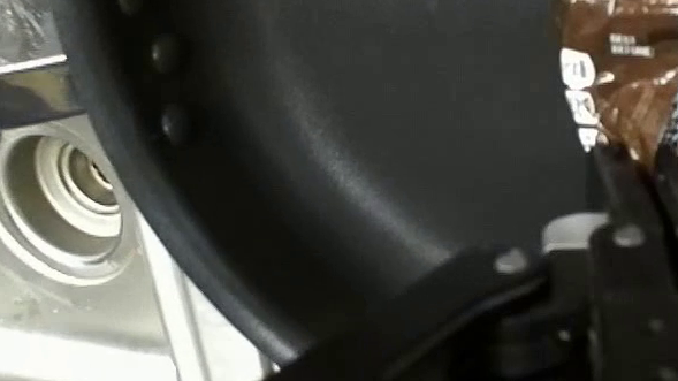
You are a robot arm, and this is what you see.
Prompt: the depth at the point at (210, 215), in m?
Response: 0.257

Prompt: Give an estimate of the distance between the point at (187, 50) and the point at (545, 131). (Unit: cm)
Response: 10.9

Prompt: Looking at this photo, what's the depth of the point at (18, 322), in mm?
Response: 625

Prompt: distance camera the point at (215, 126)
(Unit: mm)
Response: 263

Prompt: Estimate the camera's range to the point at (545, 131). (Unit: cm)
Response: 24.7

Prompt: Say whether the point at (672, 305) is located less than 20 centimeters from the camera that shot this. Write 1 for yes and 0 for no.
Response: 1

